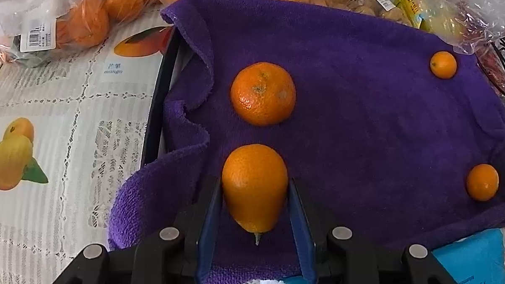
The real-world width of the small citrus fruit near (254,189) is close to 33 millimeters.
As for the rounder mandarin near (263,93) and the small citrus fruit near (254,189), the farther away is the rounder mandarin.
